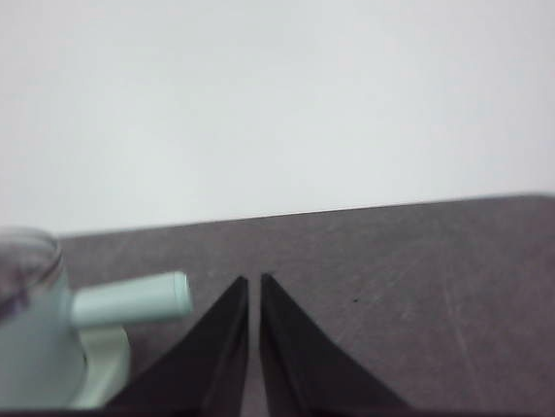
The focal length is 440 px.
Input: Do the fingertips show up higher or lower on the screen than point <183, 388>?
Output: Higher
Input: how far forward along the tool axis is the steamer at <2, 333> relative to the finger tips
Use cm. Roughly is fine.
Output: 10 cm
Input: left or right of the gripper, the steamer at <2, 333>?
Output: Left
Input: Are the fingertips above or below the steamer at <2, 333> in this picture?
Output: Above
